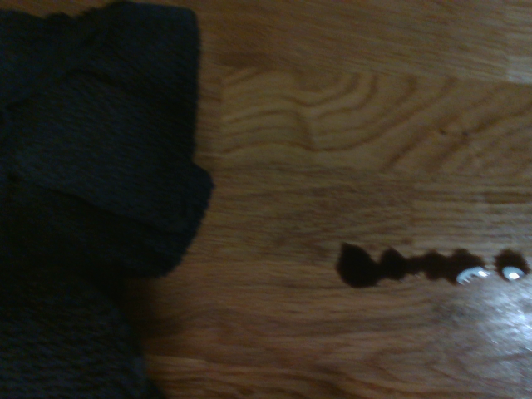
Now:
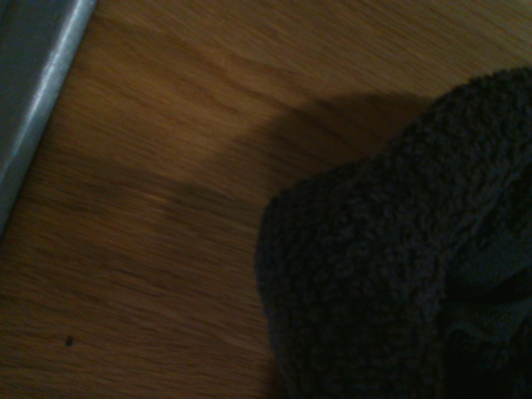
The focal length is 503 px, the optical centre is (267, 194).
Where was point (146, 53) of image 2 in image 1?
out of view
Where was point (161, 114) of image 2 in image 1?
out of view
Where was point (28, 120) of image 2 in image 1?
out of view
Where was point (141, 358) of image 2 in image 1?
out of view
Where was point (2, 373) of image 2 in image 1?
out of view
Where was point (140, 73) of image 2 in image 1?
out of view
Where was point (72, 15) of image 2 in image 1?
out of view
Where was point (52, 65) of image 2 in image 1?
out of view
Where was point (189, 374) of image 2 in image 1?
out of view
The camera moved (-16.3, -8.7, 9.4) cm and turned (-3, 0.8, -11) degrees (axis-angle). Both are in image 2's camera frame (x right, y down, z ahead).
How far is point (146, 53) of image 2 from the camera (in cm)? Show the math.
Match in image 1: out of view, so can't triangulate
Depth ~ 17.0 cm
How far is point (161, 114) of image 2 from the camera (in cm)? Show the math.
Match in image 1: out of view, so can't triangulate
Depth ~ 16.7 cm
